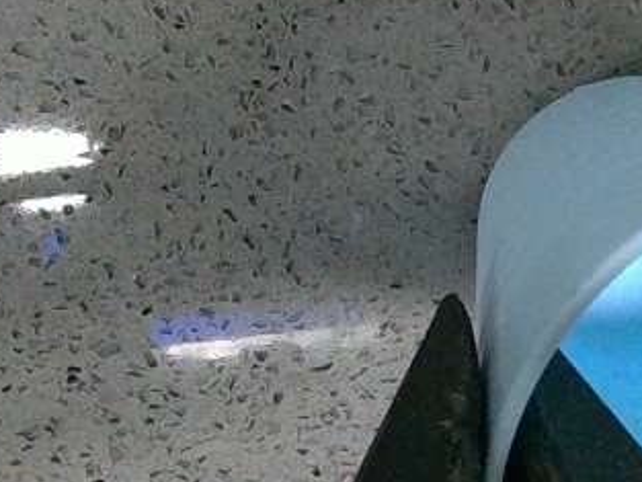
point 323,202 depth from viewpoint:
0.15 m
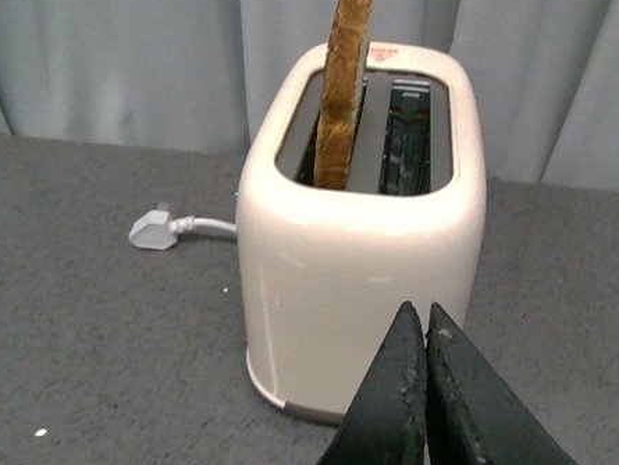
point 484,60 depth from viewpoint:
0.49 m
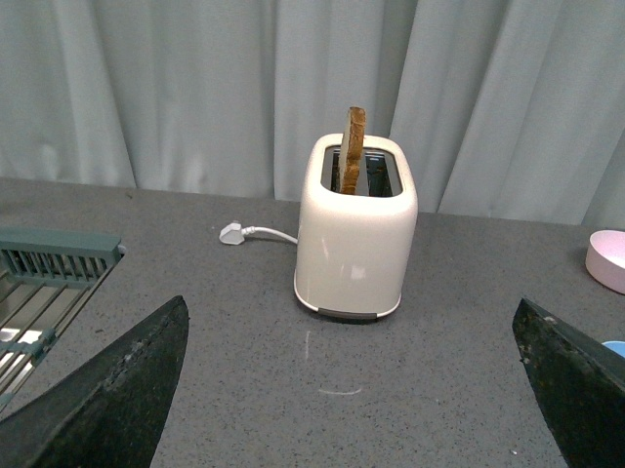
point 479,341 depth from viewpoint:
0.47 m
